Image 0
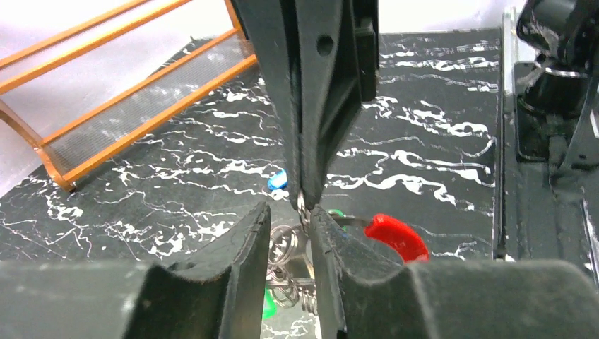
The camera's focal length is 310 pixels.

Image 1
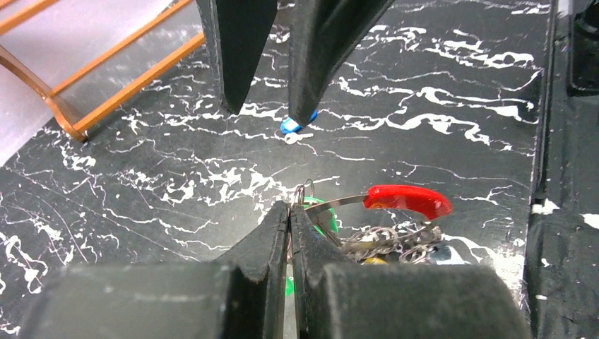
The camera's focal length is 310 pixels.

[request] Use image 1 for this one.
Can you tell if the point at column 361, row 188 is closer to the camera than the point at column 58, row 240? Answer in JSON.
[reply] {"value": true}
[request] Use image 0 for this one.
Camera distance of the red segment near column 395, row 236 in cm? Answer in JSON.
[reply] {"value_cm": 17.6}
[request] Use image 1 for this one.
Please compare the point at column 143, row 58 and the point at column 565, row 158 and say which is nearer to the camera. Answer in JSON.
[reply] {"value": "point at column 565, row 158"}
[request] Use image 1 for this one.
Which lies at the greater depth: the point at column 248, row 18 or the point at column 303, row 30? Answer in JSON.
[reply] {"value": "point at column 248, row 18"}
